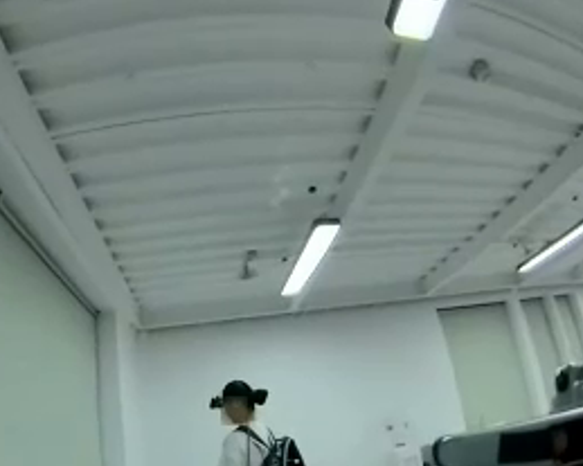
The distance from the camera to the spot at pixel <248, 320> exceeds that to the spot at pixel <61, 260> by 2.24 metres.
For the spot at pixel <424, 248> versus the spot at pixel <289, 255>, closer to the camera is the spot at pixel <289, 255>.
Looking at the spot at pixel <426, 417> and the spot at pixel <68, 154>, what sits nearer the lens is the spot at pixel <68, 154>.
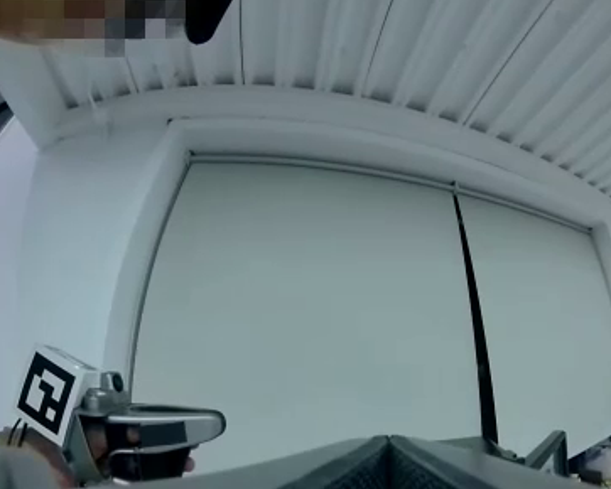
For the spot at pixel <561, 312> versus the spot at pixel <402, 422>, closer to the camera is the spot at pixel <402, 422>.
Looking at the spot at pixel <171, 152> and the spot at pixel <247, 284>, what sits nearer the lens is the spot at pixel <247, 284>.
